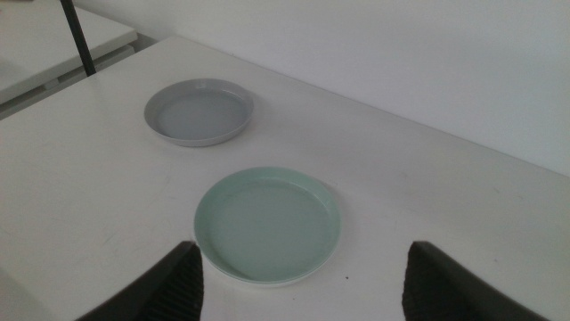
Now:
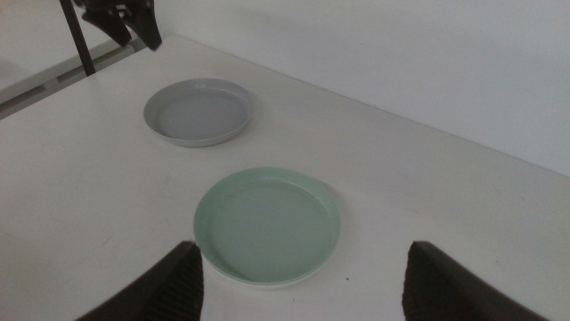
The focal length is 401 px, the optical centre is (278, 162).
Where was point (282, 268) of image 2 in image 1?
[282, 267]
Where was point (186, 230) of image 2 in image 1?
[187, 229]
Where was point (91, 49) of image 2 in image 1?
[93, 48]
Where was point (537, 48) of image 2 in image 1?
[536, 49]
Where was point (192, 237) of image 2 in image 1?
[193, 237]
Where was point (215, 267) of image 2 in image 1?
[215, 265]
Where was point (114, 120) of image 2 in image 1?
[115, 120]
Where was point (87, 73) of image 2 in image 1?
[88, 73]
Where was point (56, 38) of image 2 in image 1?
[57, 39]
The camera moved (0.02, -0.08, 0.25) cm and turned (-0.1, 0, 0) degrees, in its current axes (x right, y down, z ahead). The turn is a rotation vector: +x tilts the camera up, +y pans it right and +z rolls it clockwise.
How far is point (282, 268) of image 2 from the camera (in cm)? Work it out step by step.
Match in image 1: (282, 267)
Lens distortion: small
With the camera's turn undone = (282, 267) rotated by (0.1, 0, 0) degrees = (282, 266)
Parallax in y = 266 - 268 = -2 px, too small to triangulate
Depth: about 47.4 cm
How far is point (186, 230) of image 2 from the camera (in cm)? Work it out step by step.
Match in image 1: (187, 229)
Lens distortion: small
With the camera's turn undone = (187, 229) rotated by (0.1, 0, 0) degrees = (187, 228)
Parallax in y = 228 - 230 = -2 px, too small to triangulate
Depth: about 52.0 cm
